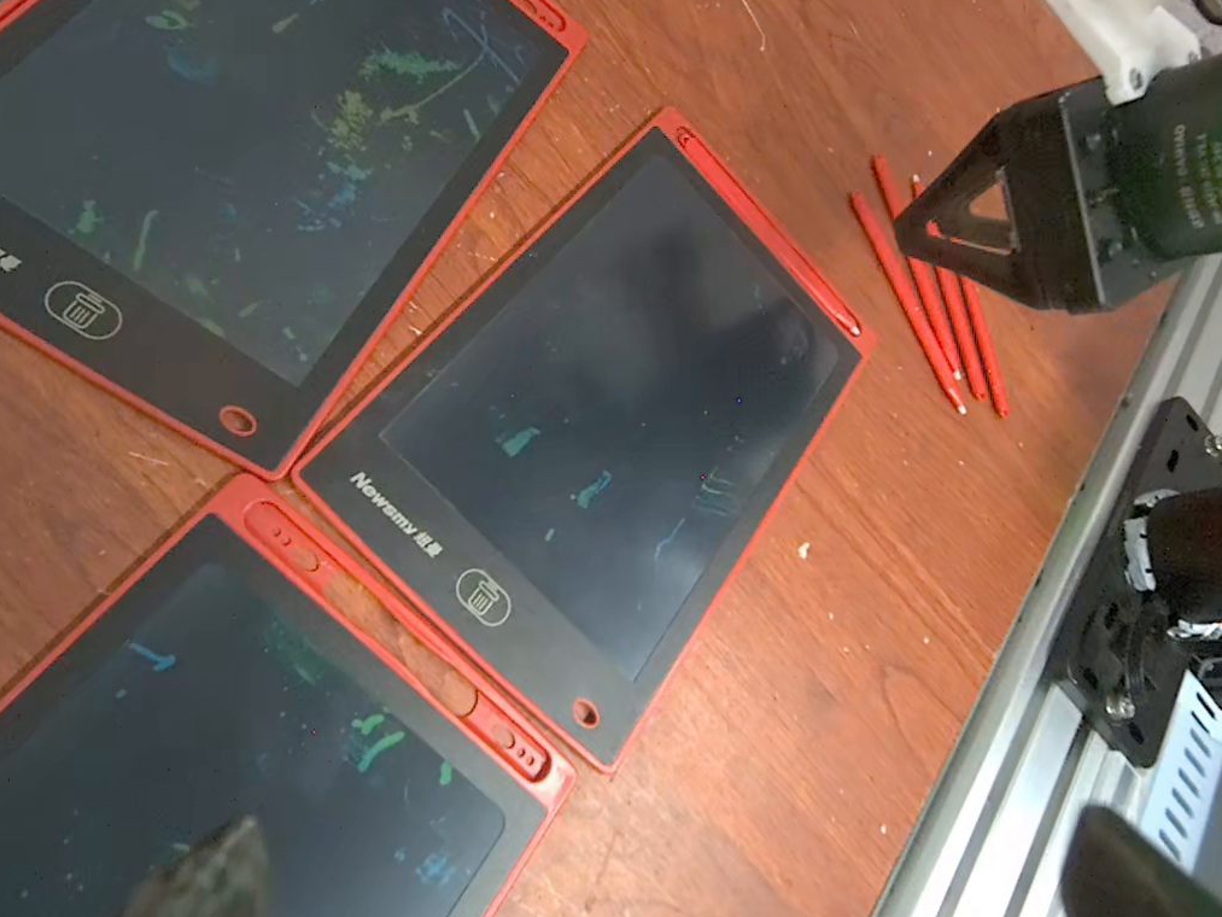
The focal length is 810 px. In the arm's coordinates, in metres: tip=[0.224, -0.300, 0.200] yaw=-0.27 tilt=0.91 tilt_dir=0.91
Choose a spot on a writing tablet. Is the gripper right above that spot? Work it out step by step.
Writing tablet: at (188, 175)
Spot straight below the gripper: (413, 747)
Error right in the image: about -0.089 m
Error up in the image: about 0.164 m
Image right, in the arm's axes = (cos(yaw), sin(yaw)) = (cos(-0.27), sin(-0.27)) = (0.964, -0.267)
Image up, in the arm's axes = (-sin(yaw), cos(yaw)) = (0.267, 0.964)
Move = error right * image right + error up * image up = -0.089 * (0.964, -0.267) + 0.164 * (0.267, 0.964) = (-0.042, 0.182) m
New position = tip + move = (0.224, -0.300) + (-0.042, 0.182) = (0.182, -0.118) m
Length of the move = sqrt((-0.042)^2 + 0.182^2) = 0.187 m
Lined up (within 0.02 m)? 0.187 >= 0.02, so no
